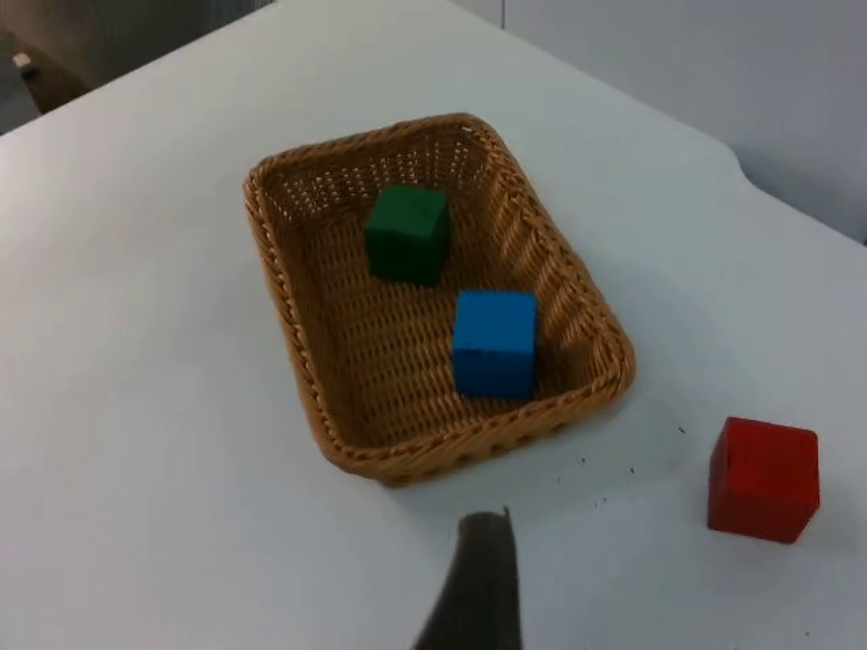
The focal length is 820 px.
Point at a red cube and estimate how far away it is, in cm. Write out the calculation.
Pixel: (766, 477)
Edges: (755, 537), (776, 424)
Size in the image = √((776 − 755)² + (537 − 424)²) = 115 px
True size ≈ 6.7 cm
Depth = focal length × true size ÷ size in the image = 820 × 6.7 ÷ 115 = 47.8 cm
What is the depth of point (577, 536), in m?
0.491
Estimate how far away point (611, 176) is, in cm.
68.6
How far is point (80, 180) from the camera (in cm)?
71.3
